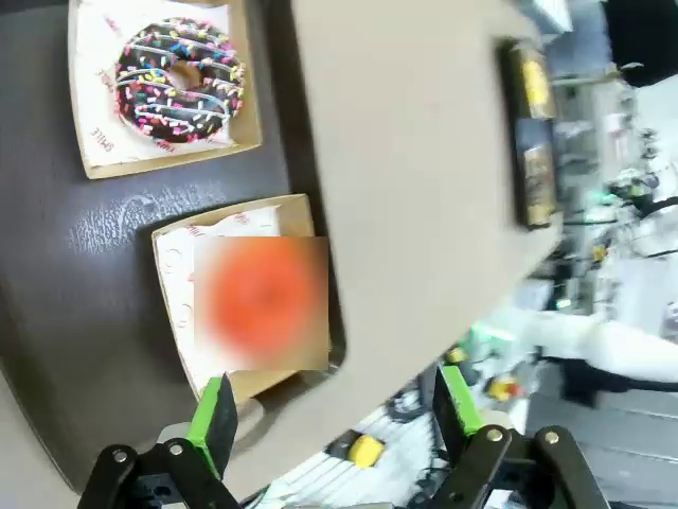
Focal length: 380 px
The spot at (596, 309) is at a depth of 84.5 inches.
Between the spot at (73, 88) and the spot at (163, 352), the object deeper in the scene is the spot at (163, 352).
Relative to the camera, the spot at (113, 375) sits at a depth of 9.6 inches.
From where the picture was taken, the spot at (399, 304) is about 18.3 inches away.
